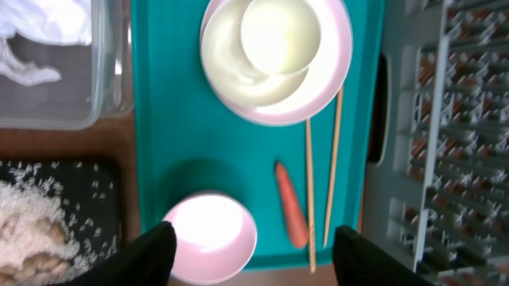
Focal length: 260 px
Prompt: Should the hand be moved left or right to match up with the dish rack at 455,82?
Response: Should be right.

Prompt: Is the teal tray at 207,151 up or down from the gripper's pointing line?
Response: Move down.

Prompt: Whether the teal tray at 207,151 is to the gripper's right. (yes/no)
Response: No

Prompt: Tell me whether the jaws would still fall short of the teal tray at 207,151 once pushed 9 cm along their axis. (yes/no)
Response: Yes

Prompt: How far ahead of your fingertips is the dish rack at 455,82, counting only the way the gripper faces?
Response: Roughly 29.7 cm.

